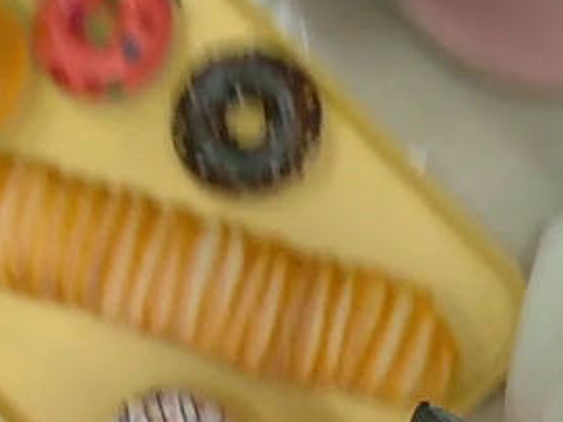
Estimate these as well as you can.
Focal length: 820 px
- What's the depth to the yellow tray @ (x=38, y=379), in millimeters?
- About 382 mm.
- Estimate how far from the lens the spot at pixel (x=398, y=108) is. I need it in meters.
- About 0.382 m from the camera.
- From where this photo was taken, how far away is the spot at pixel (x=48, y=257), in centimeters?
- Depth: 35.5 cm.
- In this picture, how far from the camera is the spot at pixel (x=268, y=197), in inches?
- 14.9 in, roughly.
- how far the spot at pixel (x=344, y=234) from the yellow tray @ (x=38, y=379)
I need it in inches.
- I'd say 6.4 in.
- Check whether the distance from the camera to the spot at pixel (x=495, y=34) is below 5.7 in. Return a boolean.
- False
